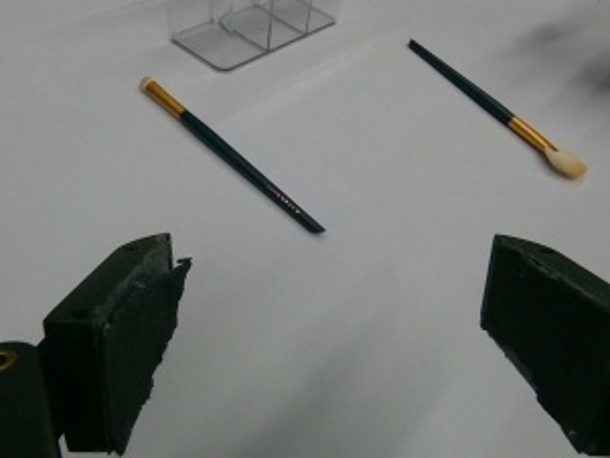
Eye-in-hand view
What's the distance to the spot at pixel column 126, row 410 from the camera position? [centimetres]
Around 7.2 centimetres.
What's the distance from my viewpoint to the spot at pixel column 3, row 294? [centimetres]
Somewhere near 17.3 centimetres.
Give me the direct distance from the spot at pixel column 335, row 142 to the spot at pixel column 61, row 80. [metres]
I'd say 0.172 metres.
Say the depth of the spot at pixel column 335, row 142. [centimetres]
Its depth is about 26.2 centimetres.
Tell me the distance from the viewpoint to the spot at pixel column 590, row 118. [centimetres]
Its depth is about 31.8 centimetres.
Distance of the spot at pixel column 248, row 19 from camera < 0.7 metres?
Yes.
